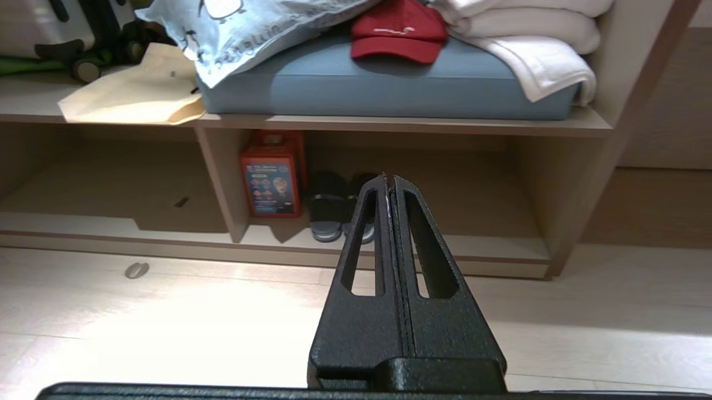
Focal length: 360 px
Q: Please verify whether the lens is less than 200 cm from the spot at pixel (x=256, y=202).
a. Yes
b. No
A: a
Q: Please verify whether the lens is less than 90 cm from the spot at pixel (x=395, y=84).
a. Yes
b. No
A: a
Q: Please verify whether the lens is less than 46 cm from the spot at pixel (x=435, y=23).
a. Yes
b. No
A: b
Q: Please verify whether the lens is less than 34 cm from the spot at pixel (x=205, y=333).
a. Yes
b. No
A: b
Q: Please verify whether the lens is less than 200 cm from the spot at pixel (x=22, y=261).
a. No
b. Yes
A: b
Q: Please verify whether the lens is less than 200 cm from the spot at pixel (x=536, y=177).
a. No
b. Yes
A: b
